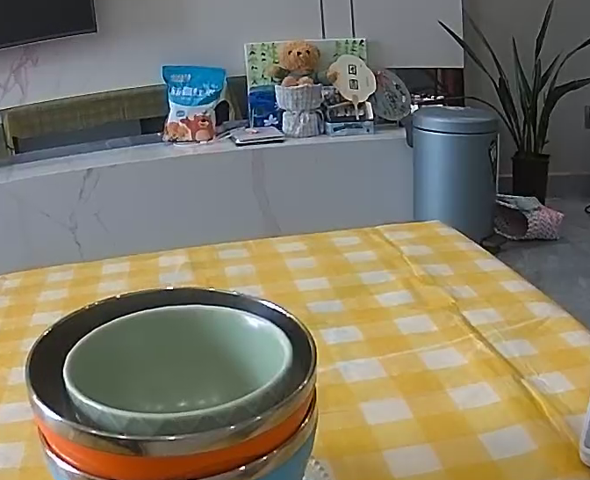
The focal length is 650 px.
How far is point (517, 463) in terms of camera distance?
0.338 m

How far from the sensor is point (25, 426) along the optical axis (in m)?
0.391

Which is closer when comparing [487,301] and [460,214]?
[487,301]

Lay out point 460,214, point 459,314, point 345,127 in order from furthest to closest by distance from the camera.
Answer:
point 345,127 → point 460,214 → point 459,314

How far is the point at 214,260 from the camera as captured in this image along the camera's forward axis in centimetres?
66.7

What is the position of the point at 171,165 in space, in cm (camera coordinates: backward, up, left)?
(-186.2, 21.6, 34.6)

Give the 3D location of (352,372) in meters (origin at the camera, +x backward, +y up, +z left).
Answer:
(-0.445, -0.089, -0.040)

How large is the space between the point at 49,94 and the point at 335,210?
3.165 feet

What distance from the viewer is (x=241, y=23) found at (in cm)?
202.4

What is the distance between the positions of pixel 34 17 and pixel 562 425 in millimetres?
1903

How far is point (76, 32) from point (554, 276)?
1527 mm

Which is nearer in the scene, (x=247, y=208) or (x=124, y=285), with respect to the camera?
(x=124, y=285)

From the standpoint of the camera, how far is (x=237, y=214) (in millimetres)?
1934

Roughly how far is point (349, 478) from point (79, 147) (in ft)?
6.214

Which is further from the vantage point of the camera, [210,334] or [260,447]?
[210,334]

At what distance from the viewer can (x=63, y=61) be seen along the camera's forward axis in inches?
76.63

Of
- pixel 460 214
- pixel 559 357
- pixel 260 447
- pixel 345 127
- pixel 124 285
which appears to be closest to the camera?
pixel 260 447

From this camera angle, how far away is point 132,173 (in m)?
1.847

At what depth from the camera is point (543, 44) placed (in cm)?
220.7

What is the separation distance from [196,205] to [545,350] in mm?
1526

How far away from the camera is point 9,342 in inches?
20.32

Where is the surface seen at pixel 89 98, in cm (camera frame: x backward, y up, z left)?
(-200.2, 46.3, 63.4)

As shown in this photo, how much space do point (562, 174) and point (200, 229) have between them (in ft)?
4.519
